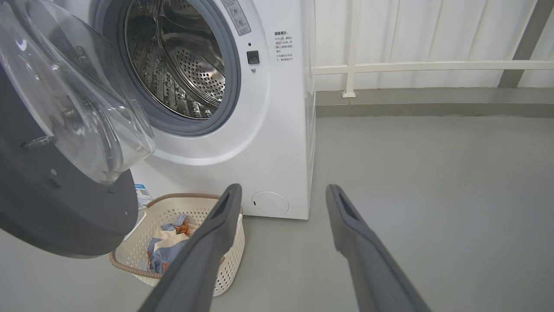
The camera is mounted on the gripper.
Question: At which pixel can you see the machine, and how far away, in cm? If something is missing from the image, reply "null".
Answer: [277, 142], 46.0cm

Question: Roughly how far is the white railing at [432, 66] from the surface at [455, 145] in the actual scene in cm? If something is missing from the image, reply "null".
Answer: 44.5cm

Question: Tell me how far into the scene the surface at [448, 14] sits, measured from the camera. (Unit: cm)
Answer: 91.2cm

